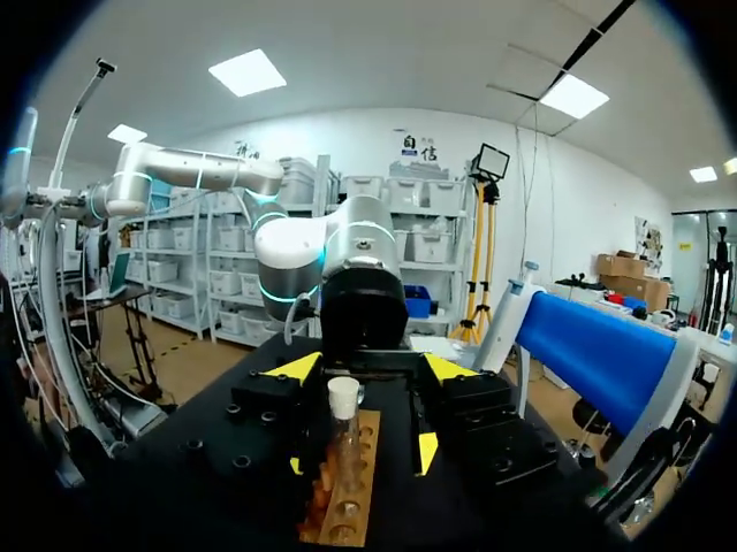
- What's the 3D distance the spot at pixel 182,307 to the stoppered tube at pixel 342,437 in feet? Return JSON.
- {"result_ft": 10.1}
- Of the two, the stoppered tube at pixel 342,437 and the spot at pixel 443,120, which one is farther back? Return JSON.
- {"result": "spot at pixel 443,120"}
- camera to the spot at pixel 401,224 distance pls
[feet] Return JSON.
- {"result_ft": 7.1}
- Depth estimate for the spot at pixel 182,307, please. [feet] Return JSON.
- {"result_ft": 7.3}
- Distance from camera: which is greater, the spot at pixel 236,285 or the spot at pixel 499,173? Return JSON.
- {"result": "spot at pixel 236,285"}
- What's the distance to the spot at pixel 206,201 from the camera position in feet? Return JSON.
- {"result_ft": 6.8}
